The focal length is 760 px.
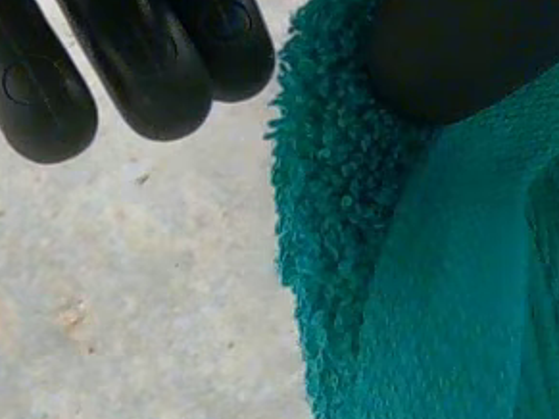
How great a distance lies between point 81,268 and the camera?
0.679 metres

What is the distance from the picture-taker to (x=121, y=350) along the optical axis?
2.207 feet

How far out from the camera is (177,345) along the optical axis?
0.681m

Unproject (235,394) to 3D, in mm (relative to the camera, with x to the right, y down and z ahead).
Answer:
(-40, 163, 682)

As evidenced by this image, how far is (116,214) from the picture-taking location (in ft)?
2.270

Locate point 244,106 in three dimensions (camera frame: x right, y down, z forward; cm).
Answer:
(-3.4, -10.0, 72.8)

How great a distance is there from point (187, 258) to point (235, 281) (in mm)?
49

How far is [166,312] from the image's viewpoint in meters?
0.685

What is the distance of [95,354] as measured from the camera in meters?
0.669

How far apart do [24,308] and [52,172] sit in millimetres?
125

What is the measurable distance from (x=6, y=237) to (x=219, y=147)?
0.695ft

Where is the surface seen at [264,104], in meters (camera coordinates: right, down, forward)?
(-0.016, -0.103, 0.732)

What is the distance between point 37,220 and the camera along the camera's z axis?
680 mm

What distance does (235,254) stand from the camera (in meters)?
0.703

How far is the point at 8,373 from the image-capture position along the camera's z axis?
65.5 cm
